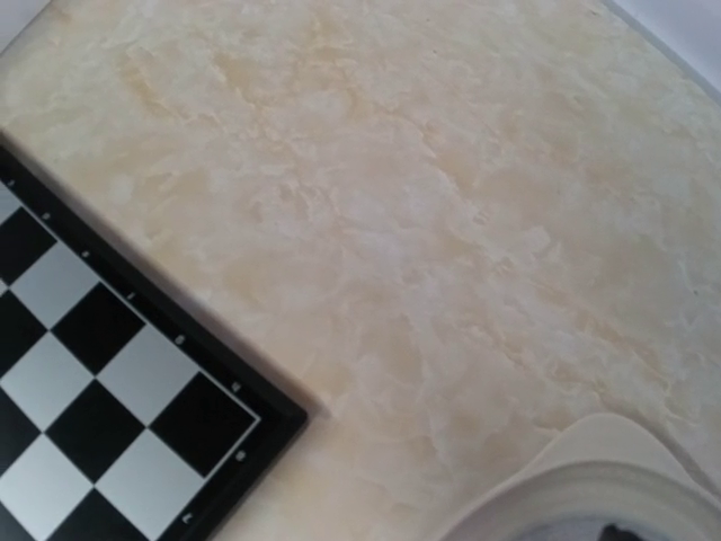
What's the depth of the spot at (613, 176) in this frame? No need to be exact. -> approx. 319mm
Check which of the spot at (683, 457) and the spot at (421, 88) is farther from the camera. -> the spot at (421, 88)
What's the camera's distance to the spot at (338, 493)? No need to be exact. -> approx. 230mm
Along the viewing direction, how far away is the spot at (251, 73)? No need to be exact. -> approx. 328mm
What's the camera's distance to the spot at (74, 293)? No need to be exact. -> approx. 241mm
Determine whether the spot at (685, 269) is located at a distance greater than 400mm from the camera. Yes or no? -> no
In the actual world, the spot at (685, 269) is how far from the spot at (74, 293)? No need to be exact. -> approx. 314mm
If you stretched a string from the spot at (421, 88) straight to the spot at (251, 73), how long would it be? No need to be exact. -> approx. 102mm
